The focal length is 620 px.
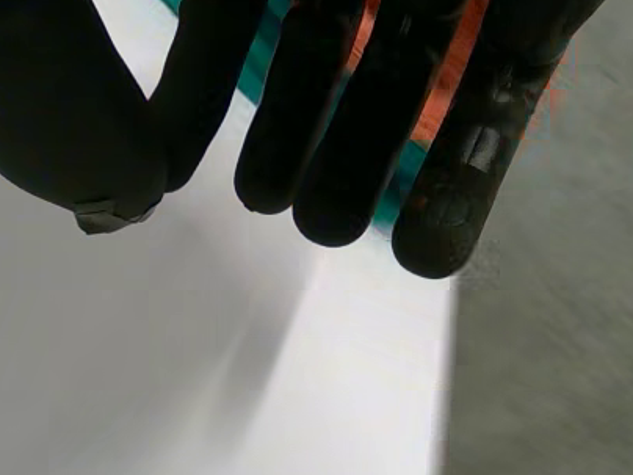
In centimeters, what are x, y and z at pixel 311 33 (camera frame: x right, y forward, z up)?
(-0.1, 13.5, 4.4)

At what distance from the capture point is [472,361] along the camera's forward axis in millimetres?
932

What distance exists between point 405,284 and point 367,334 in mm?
51

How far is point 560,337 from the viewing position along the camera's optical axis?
2.859ft

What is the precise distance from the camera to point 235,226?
223 mm

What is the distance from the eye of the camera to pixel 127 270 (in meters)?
0.175

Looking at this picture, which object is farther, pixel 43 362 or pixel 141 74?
pixel 141 74

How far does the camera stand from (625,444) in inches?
37.44

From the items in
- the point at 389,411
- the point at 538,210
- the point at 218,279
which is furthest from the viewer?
the point at 538,210

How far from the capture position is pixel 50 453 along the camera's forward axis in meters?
0.134

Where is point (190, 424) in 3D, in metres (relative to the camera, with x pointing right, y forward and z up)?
(-0.035, 0.167, -0.052)

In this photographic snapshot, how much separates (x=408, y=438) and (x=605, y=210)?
608 millimetres

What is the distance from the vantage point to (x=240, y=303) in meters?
0.205

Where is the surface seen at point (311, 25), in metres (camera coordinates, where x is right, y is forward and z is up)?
(-0.001, 0.135, 0.045)

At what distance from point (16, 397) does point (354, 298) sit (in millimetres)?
150

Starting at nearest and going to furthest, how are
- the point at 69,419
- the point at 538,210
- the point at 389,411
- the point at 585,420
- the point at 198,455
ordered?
1. the point at 69,419
2. the point at 198,455
3. the point at 389,411
4. the point at 538,210
5. the point at 585,420

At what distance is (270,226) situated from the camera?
0.239 m

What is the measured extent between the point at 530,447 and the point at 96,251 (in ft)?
3.218

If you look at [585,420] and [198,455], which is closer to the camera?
[198,455]

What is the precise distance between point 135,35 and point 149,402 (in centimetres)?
14.8

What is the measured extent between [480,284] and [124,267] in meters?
0.734

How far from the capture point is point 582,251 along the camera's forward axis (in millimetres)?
793

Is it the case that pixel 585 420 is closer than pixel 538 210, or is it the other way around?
pixel 538 210
